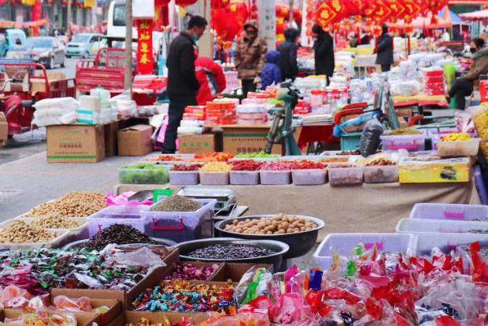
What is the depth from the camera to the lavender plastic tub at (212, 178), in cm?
834.4
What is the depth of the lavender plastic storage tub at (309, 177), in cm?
815.6
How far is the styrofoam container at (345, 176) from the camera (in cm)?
803.1
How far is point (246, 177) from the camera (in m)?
8.328
